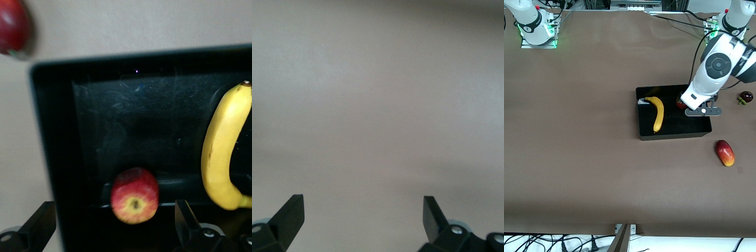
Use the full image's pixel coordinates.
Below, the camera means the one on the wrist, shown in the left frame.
required jaw opening for the small red apple located at (135, 195):
6 cm
estimated depth of the small red apple located at (135, 195):
26 cm
estimated depth of the box located at (54, 158):
23 cm
the small red apple located at (135, 195) / the box located at (54, 158) distance:
11 cm
